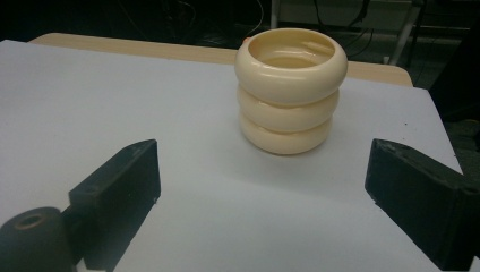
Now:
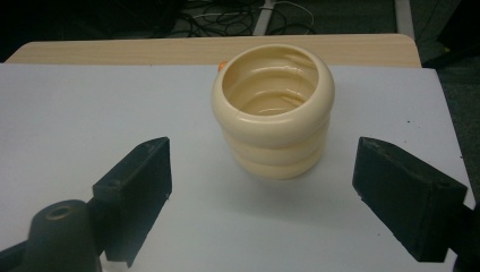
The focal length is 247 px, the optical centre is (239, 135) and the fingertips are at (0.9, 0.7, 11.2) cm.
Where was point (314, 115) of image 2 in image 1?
[326, 79]
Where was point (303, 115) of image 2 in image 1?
[317, 76]
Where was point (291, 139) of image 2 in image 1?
[305, 97]
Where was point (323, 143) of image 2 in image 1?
[329, 123]
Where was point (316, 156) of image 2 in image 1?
[321, 135]
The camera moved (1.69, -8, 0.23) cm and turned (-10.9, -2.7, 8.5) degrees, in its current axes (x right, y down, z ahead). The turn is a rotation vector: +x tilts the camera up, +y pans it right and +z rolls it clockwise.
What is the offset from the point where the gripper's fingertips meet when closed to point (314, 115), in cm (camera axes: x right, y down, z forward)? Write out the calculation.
Match in image 1: (326, 79)
Lens distortion: small
Without the rotation = (326, 79) rotated by (10.9, 2.7, -8.5) degrees = (332, 11)
Parallax in y = 11 - 115 = -104 px
Pixels from centre = 11 - 135 = -124 px
Depth = (focal length * move down - pixels from centre * move ahead) / parallax = (247 * (-8) - (-124) * 0.23) / (-104) = (-1976 - (-28.52)) / (-104) = -1947.48 / (-104) = 18.7 cm
Right of the camera = (x - centre x) * depth / focal length = (314 - 239) * 18.7 / 247 = 5.7 cm
Down from the camera = (y - centre y) * depth / focal length = (115 - 135) * 18.7 / 247 = -1.5 cm
Offset = (right, down, depth) - fingertips = (5.7, -1.5, 18.7) - (0.9, 0.7, 11.2) = (4.8, -2.2, 7.5) cm
Between the fingers? no
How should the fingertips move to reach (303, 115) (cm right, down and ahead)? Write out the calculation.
Match in image 1: (317, 76)
Lens distortion: small
Without the rotation = (317, 76) rotated by (10.9, 2.7, -8.5) degrees = (322, 9)
Parallax in y = 9 - 115 = -106 px
Pixels from centre = 9 - 135 = -126 px
Depth = (focal length * move down - pixels from centre * move ahead) / parallax = (247 * (-8) - (-126) * 0.23) / (-106) = (-1976 - (-28.98)) / (-106) = -1947.02 / (-106) = 18.4 cm
Right of the camera = (x - centre x) * depth / focal length = (303 - 239) * 18.4 / 247 = 4.8 cm
Down from the camera = (y - centre y) * depth / focal length = (115 - 135) * 18.4 / 247 = -1.5 cm
Offset = (right, down, depth) - fingertips = (4.8, -1.5, 18.4) - (0.9, 0.7, 11.2) = (3.9, -2.2, 7.2) cm
Between the fingers? no
